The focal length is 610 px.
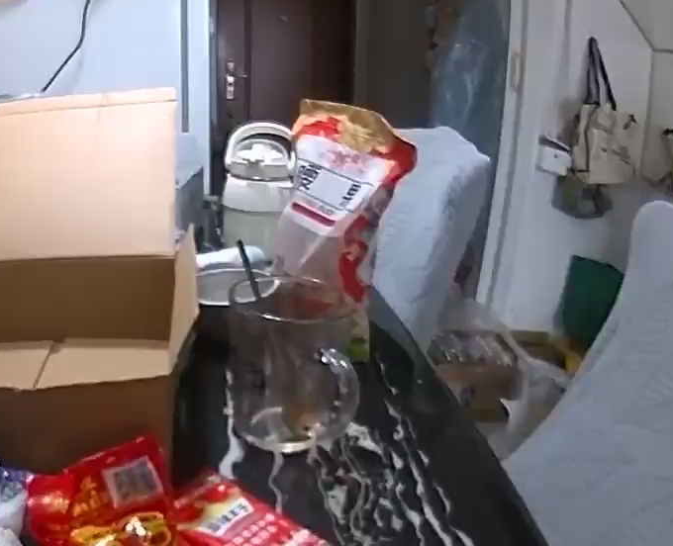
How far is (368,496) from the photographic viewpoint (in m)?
0.391

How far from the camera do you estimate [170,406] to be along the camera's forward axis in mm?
351

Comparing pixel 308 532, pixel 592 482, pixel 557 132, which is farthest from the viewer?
pixel 557 132

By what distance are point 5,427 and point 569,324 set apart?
2.274 metres

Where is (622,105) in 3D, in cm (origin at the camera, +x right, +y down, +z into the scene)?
(111.5, -70.3, 212.9)

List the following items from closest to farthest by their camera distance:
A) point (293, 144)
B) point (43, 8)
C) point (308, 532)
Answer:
point (308, 532)
point (293, 144)
point (43, 8)

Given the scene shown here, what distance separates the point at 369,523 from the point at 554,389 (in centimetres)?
159.1

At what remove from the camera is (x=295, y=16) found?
150.61 inches

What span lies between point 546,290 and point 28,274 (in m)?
2.105

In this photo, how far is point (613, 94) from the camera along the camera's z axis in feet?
6.907

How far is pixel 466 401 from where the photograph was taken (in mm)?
1852

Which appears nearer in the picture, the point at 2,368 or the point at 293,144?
the point at 2,368

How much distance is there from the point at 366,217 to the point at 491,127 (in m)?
1.802

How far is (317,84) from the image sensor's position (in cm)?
399.8

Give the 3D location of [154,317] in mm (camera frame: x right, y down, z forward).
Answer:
(-171, 40, 559)

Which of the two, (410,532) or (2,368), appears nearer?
(410,532)

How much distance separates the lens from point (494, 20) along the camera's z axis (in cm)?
216.8

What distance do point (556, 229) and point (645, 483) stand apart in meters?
1.732

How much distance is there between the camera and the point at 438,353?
1841mm

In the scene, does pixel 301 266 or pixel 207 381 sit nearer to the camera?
pixel 207 381

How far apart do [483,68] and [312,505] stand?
2143mm

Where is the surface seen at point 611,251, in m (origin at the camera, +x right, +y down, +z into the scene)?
(1.112, -0.150, 2.306)

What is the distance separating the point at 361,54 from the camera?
386.9cm
